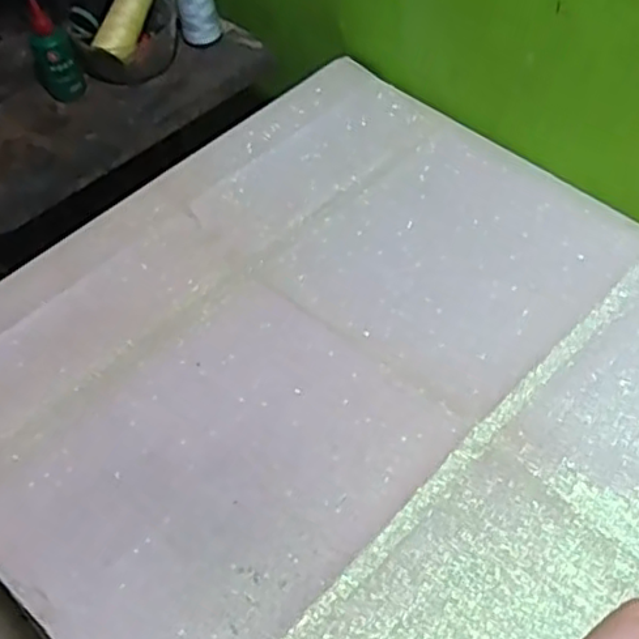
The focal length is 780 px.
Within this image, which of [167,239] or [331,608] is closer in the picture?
[331,608]

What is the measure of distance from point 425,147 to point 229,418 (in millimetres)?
365

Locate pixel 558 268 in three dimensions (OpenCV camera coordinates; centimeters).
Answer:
(22.3, -4.8, 71.6)

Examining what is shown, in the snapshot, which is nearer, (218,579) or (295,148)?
(218,579)

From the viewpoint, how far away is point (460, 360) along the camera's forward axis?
26.04 inches

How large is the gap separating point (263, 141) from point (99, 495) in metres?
0.413

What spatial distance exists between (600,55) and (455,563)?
0.439 metres

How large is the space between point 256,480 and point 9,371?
9.71 inches

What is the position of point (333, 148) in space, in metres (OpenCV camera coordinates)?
(0.016, -0.181, 0.829)

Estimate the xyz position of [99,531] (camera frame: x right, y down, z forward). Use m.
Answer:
(-0.166, 0.161, 0.596)

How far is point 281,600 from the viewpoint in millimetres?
555

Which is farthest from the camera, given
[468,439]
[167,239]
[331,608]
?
[167,239]

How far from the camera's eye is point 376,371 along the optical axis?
65.8cm

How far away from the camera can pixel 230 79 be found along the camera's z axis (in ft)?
3.118

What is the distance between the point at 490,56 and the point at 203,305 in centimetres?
37.4

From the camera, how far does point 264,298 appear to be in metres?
0.720

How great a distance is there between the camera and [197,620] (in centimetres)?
55.1

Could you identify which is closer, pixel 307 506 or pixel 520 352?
pixel 307 506

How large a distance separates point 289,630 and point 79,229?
0.445 m

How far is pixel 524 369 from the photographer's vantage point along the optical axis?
650mm

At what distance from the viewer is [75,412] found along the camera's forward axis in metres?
0.668

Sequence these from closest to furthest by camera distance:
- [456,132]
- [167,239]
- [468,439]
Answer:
1. [468,439]
2. [167,239]
3. [456,132]

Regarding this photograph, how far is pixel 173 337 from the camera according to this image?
70.4 cm
